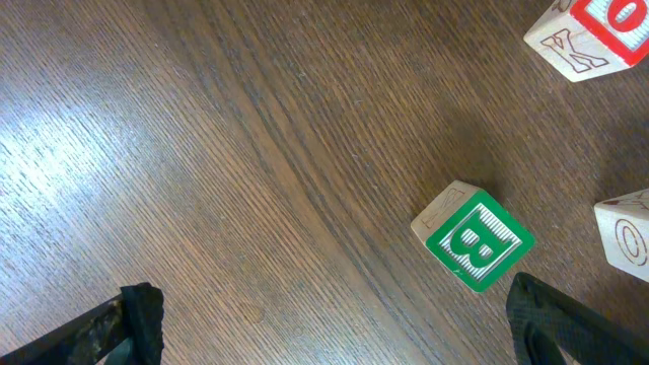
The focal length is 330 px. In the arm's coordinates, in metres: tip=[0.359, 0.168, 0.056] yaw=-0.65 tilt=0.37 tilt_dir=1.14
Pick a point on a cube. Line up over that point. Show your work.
Cube: at (621, 212)
Going straight down, the gripper lands at: (334, 241)
Offset right in the image: about 0.115 m
Offset up in the image: about 0.020 m
Image right, in the arm's axes = (cos(yaw), sin(yaw)) = (cos(-0.65), sin(-0.65)) = (0.796, -0.605)
Image up, in the arm's axes = (-sin(yaw), cos(yaw)) = (0.605, 0.796)
Move = offset right * image right + offset up * image up = 0.115 * (0.796, -0.605) + 0.020 * (0.605, 0.796) = (0.104, -0.054) m
New position = tip + move = (0.359, 0.168) + (0.104, -0.054) = (0.463, 0.114) m
Length of the move = sqrt(0.104^2 + (-0.054)^2) = 0.117 m
Lined up before moving (within 0.02 m)? 0.117 >= 0.02, so no
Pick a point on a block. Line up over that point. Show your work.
Block: at (589, 34)
Going straight down, the gripper lands at: (334, 241)
Offset right in the image: about 0.088 m
Offset up in the image: about 0.083 m
Image right, in the arm's axes = (cos(yaw), sin(yaw)) = (cos(-0.65), sin(-0.65)) = (0.796, -0.605)
Image up, in the arm's axes = (-sin(yaw), cos(yaw)) = (0.605, 0.796)
Move = offset right * image right + offset up * image up = 0.088 * (0.796, -0.605) + 0.083 * (0.605, 0.796) = (0.120, 0.013) m
New position = tip + move = (0.359, 0.168) + (0.120, 0.013) = (0.479, 0.181) m
Length of the move = sqrt(0.120^2 + 0.013^2) = 0.121 m
Lined up before moving (within 0.02 m)? 0.121 >= 0.02, so no
